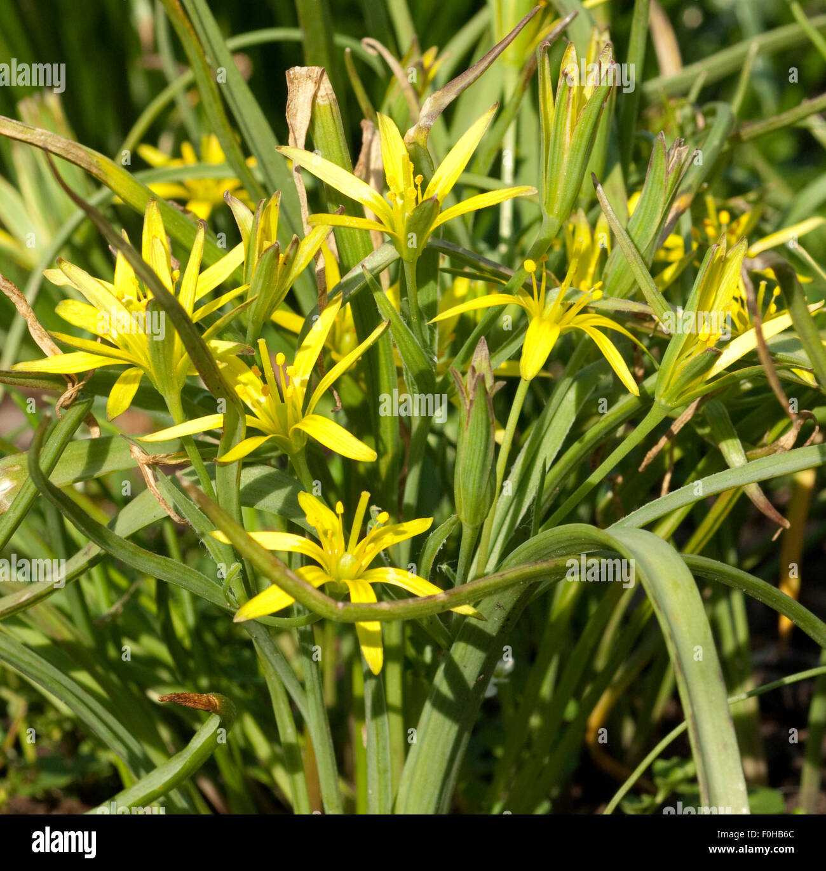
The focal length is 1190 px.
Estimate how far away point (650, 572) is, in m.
0.120
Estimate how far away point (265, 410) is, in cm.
13.4
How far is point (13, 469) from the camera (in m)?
0.143
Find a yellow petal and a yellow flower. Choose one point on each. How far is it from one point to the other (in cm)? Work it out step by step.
Yellow petal: pixel (412, 585), depth ≈ 13.1 cm
Yellow flower: pixel (405, 189), depth ≈ 13.9 cm
Gap across the image ≈ 4.5 cm
Depth gap = 13.9 - 13.1 = 0.8 cm
Total distance = sqrt(gap across the image^2 + depth gap^2) = sqrt(4.5^2 + 0.8^2) = 4.6 cm
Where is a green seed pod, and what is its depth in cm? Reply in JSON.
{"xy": [475, 441], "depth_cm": 13.0}
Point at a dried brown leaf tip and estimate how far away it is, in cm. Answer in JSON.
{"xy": [202, 702], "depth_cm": 14.0}
